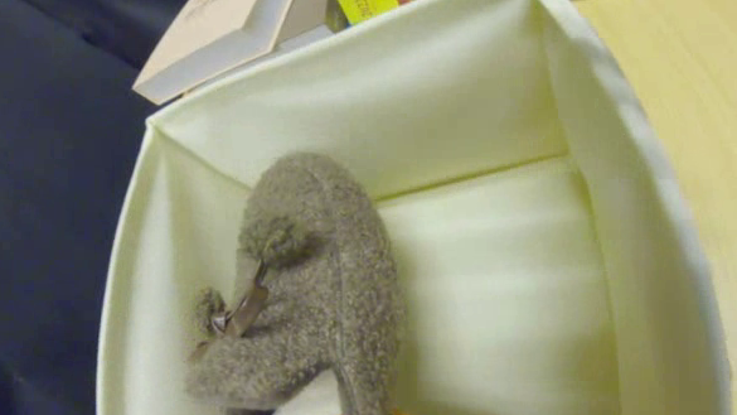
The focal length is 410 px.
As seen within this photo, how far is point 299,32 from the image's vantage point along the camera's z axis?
31.8 centimetres

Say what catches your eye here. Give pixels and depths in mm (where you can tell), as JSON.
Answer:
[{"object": "beige book", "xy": [232, 9], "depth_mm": 324}, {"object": "fuzzy grey-brown shoe", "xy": [314, 280]}, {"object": "open storage box", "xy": [641, 280]}]

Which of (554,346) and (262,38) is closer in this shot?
(554,346)

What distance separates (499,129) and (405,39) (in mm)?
76

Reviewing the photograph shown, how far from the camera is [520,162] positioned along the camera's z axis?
0.720 ft

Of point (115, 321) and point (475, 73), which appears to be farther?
point (475, 73)

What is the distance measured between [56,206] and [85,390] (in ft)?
1.501

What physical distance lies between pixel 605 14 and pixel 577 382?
346 millimetres

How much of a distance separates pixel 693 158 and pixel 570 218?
0.380 ft

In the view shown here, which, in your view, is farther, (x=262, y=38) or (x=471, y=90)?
(x=262, y=38)

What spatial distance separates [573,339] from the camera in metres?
0.179

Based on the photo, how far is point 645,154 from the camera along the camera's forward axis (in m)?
0.077

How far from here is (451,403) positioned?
191 millimetres

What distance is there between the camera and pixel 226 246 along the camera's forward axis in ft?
0.643

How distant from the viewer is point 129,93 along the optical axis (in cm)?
76.0

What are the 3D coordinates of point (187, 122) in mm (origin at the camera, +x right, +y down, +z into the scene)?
(-86, -47, 176)

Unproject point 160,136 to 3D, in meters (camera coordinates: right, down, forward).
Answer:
(-0.099, -0.040, 0.174)

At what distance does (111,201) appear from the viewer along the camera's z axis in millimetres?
754
